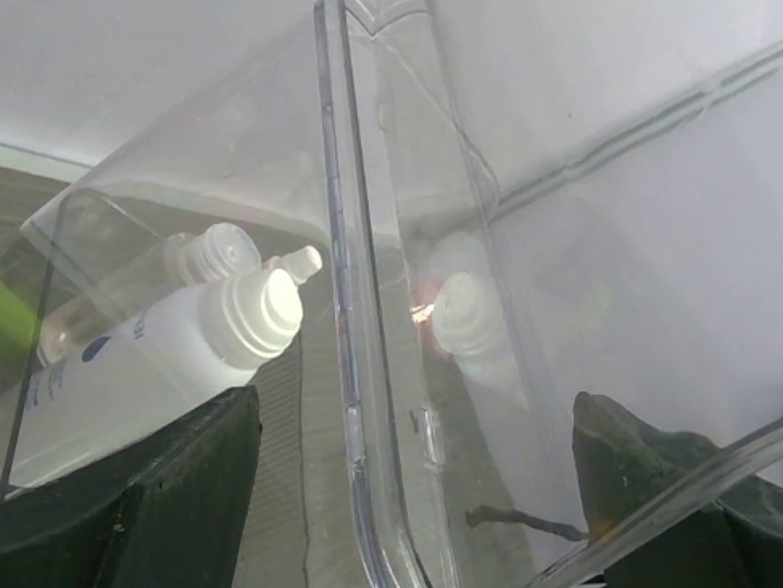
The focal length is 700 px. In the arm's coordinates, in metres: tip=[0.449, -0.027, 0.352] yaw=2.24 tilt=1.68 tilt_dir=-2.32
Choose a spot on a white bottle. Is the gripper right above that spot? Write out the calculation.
White bottle: at (189, 350)
Where the gripper would land: (383, 415)
Error right in the picture ≈ 0.002 m
Error up in the picture ≈ 0.086 m
Picture right, in the arm's axes = (cos(yaw), sin(yaw)) = (cos(2.24), sin(2.24)) = (-0.620, 0.784)
Picture up, in the arm's axes = (-sin(yaw), cos(yaw)) = (-0.784, -0.620)
Move = error right × picture right + error up × picture up = 0.002 × (-0.620, 0.784) + 0.086 × (-0.784, -0.620) = (-0.069, -0.052) m
Target = tip + move = (0.449, -0.027) + (-0.069, -0.052) = (0.380, -0.079) m
Distance to move = √((-0.069)² + (-0.052)²) = 0.086 m
Lined up (within 0.02 m)? 0.086 ≥ 0.02, so no
